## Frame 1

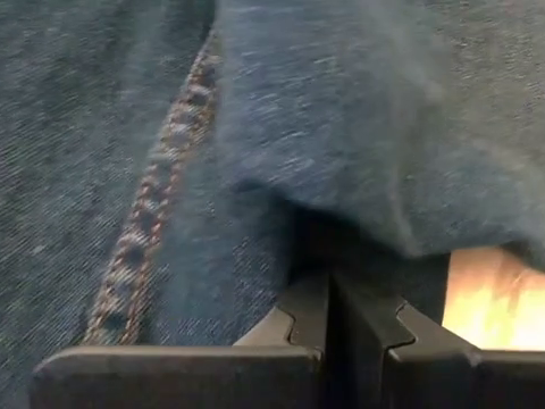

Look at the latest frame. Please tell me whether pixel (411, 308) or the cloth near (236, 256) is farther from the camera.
The cloth near (236, 256) lies farther out.
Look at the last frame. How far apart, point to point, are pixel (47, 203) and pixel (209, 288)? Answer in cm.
Approximately 5.0 cm.
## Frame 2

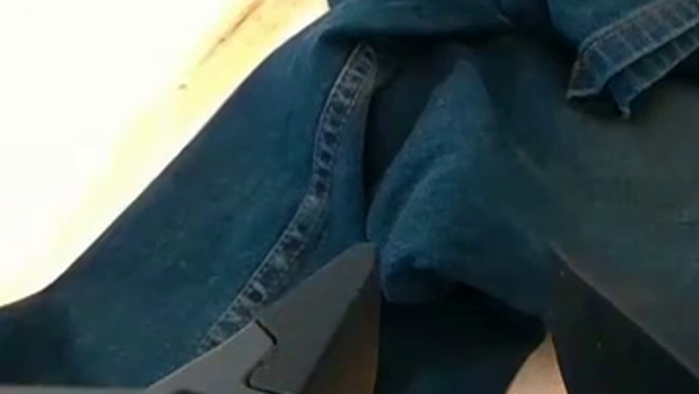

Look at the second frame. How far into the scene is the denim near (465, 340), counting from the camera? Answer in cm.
About 23.7 cm from the camera.
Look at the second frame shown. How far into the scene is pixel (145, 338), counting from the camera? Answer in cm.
Maybe 23.9 cm.
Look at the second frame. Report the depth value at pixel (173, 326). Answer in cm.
Maybe 24.1 cm.
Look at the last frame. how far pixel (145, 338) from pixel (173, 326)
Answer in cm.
Estimated: 1.0 cm.
